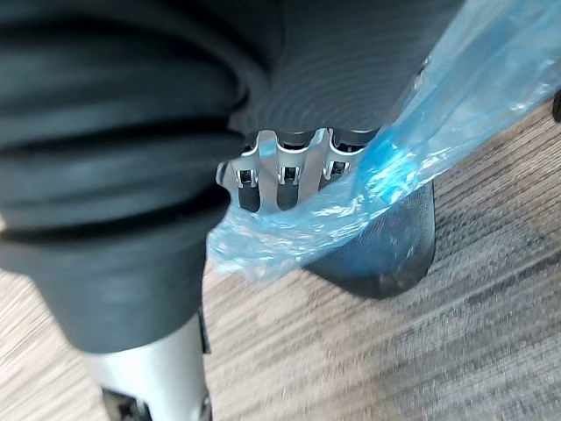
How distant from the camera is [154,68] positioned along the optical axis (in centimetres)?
4.9

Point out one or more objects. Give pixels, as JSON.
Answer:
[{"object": "dark bin wall", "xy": [386, 249]}, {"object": "blue film", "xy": [437, 113]}]

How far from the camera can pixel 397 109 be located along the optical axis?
133 mm

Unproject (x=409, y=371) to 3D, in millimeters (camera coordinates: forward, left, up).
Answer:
(320, -167, -183)

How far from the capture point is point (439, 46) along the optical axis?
0.122 metres

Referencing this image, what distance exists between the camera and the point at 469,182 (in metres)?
0.366

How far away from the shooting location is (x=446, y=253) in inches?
13.69

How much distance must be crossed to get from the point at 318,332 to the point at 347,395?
0.085m

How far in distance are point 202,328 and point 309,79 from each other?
69 millimetres

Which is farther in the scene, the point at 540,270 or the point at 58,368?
the point at 58,368

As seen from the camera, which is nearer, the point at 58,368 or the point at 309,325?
the point at 309,325

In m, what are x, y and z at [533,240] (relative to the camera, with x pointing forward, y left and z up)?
(0.304, -0.305, -0.023)

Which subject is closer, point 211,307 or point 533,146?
point 533,146

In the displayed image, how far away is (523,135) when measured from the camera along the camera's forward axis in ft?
1.150

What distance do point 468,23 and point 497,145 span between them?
334 mm

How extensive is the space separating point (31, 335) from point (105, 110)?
1.212 meters

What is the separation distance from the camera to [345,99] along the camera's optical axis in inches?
2.73

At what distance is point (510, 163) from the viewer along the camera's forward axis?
34.7 cm
